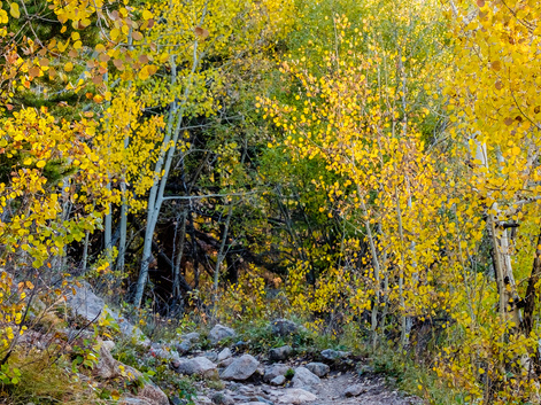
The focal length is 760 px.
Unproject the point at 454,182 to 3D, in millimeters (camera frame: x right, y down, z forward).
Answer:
(2220, -239, 9125)

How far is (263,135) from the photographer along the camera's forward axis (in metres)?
16.9

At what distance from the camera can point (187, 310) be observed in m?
16.7

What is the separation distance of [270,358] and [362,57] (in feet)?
18.0

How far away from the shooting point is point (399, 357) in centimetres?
1141

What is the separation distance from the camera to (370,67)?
13.7 m

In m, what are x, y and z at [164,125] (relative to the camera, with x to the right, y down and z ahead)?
(-2.16, -1.59, 15.60)

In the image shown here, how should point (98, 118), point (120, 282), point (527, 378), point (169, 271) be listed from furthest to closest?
1. point (169, 271)
2. point (120, 282)
3. point (98, 118)
4. point (527, 378)

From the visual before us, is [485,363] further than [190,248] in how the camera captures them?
No

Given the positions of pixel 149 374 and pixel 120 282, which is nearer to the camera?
pixel 149 374

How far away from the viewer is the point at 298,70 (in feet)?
47.1

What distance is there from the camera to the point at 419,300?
10.7m

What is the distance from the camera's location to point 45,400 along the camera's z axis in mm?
5465

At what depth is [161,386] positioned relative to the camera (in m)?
8.76

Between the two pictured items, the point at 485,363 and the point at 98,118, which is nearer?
the point at 485,363

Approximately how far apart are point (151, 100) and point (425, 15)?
6039 millimetres

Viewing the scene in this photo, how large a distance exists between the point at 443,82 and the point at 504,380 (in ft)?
21.2

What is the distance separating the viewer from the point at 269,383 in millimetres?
11804

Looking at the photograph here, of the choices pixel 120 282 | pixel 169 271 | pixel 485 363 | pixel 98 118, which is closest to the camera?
pixel 485 363

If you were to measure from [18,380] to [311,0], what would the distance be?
13.4 meters

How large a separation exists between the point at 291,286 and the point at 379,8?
608 centimetres

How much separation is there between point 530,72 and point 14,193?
16.3 feet

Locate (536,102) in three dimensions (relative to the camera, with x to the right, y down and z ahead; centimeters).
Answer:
(142, -53, 398)
